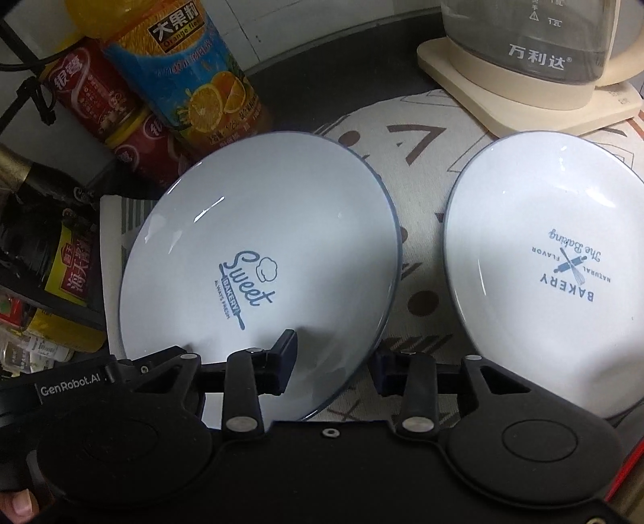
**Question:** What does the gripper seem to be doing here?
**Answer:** Handling plates on a counter

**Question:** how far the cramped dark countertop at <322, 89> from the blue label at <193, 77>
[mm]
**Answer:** 128 mm

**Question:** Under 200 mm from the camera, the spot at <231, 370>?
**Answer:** yes

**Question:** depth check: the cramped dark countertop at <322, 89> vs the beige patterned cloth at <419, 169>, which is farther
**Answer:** the cramped dark countertop

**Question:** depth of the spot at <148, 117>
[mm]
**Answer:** 196 mm

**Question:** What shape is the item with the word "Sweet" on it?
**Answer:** It is round.

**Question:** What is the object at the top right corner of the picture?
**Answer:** A glass kettle on a beige base

